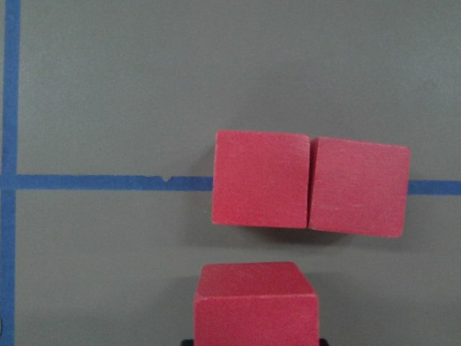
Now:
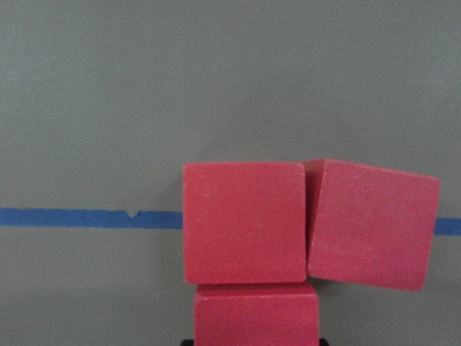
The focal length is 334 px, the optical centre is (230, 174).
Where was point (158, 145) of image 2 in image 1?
[187, 122]
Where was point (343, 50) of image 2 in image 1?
[337, 42]
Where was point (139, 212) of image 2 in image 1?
[172, 177]
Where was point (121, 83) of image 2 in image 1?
[156, 72]
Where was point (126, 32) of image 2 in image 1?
[160, 31]
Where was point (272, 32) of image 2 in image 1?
[279, 29]
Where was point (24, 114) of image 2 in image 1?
[78, 98]
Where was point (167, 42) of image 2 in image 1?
[193, 38]
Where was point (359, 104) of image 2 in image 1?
[351, 86]
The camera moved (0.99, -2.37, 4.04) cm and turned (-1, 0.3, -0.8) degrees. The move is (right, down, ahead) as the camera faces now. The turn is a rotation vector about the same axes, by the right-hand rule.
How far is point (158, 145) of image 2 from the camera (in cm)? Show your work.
In image 1: (187, 122)
Lens distortion: small
Without the rotation = (187, 122) rotated by (1, -0.3, 0.8) degrees = (186, 115)
Parallax in y = 115 − 145 = -30 px
Pixels from centre = 115 − 174 = -59 px
Depth = (focal length × move down − pixels from centre × move ahead) ÷ parallax = (334 × (-2.37) − (-59) × 4.04) ÷ (-30) = (-791.58 − (-238.36)) ÷ (-30) = -553.22 ÷ (-30) = 18.4 cm
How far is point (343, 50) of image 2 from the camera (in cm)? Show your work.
In image 1: (337, 42)
Lens distortion: small
Without the rotation = (337, 42) rotated by (1, -0.3, 0.8) degrees = (338, 37)
Parallax in y = 37 − 50 = -13 px
Pixels from centre = 37 − 174 = -137 px
Depth = (focal length × move down − pixels from centre × move ahead) ÷ parallax = (334 × (-2.37) − (-137) × 4.04) ÷ (-13) = (-791.58 − (-553.48)) ÷ (-13) = -238.1 ÷ (-13) = 18.3 cm
